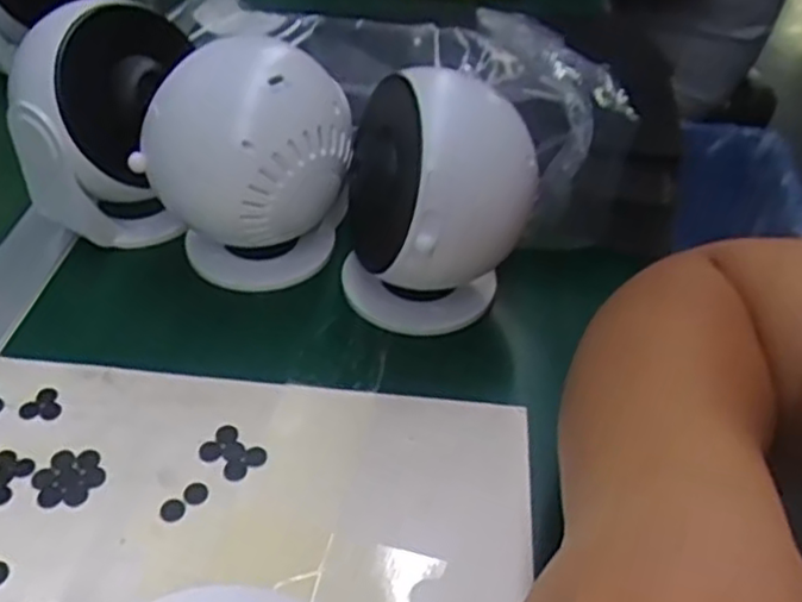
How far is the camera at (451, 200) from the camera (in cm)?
39.9
